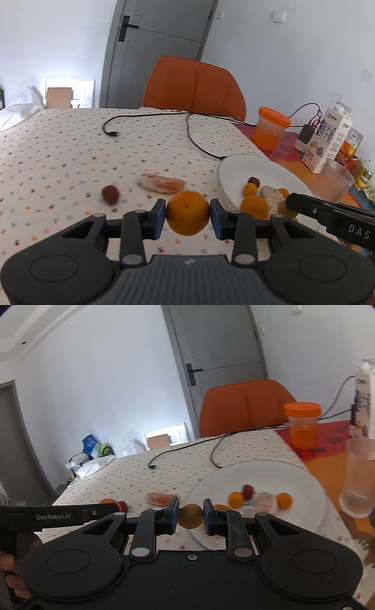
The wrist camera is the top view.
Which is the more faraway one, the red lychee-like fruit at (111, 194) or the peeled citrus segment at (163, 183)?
The more distant is the peeled citrus segment.
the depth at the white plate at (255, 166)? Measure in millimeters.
374 millimeters.
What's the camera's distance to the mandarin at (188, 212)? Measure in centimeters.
Close to 13.0 centimeters.
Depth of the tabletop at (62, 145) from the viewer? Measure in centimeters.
The tabletop at (62, 145) sits about 30.8 centimeters away.
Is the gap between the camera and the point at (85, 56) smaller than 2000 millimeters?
yes
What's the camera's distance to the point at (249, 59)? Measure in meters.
Its depth is about 1.159 meters.
